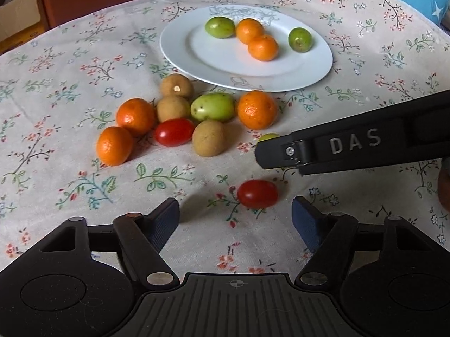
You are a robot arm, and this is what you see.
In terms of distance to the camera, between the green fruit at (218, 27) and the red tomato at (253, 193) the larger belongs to the green fruit.
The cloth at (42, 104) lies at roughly 217mm from the camera.
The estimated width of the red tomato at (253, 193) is 19mm.
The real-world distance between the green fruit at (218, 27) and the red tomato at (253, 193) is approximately 210mm.
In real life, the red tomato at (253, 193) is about 27mm long.
